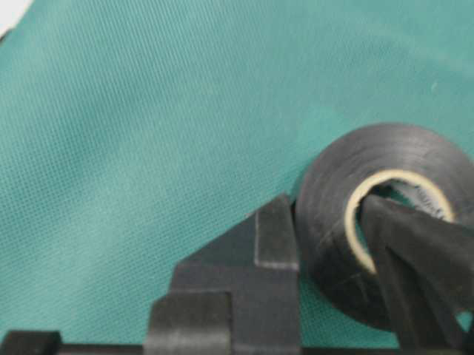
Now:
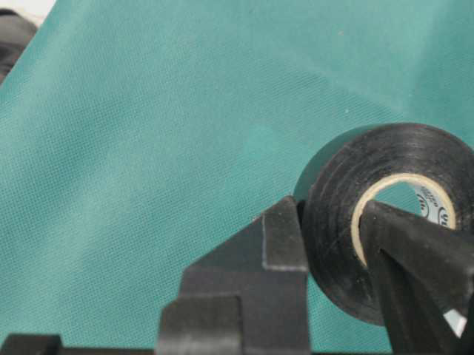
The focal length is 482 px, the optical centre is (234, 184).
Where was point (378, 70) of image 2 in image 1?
[471, 34]
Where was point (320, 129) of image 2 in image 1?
[399, 109]
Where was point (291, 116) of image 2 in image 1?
[360, 94]
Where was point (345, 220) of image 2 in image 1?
moved
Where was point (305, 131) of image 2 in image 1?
[379, 113]
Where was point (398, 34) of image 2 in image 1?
out of view
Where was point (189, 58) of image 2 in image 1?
[223, 24]
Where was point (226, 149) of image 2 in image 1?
[275, 138]
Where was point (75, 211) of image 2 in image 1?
[77, 224]
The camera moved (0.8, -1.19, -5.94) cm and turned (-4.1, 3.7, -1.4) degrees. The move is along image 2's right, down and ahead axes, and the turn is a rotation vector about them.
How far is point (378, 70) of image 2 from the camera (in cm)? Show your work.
In image 1: (471, 34)
Lens distortion: small
Without the rotation = (471, 34) rotated by (4.1, -3.7, 1.4) degrees = (443, 6)
Parallax in x = 443 - 378 = 65 px
Pixels from centre = 443 - 234 = 209 px
Depth = (focal length * move right - pixels from centre * move ahead) / parallax = (482 * 0.8 - 209 * (-5.94)) / 65 = (385.6 - (-1241.46)) / 65 = 1627.06 / 65 = 25.0 cm
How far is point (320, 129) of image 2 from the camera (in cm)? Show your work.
In image 1: (399, 109)
Lens distortion: small
Without the rotation = (399, 109) rotated by (4.1, -3.7, 1.4) degrees = (369, 79)
Parallax in y = 79 - 129 = -50 px
Pixels from centre = 79 - 184 = -105 px
Depth = (focal length * move down - pixels from centre * move ahead) / parallax = (482 * (-1.19) - (-105) * (-5.94)) / (-50) = (-573.58 - 623.7) / (-50) = -1197.28 / (-50) = 23.9 cm
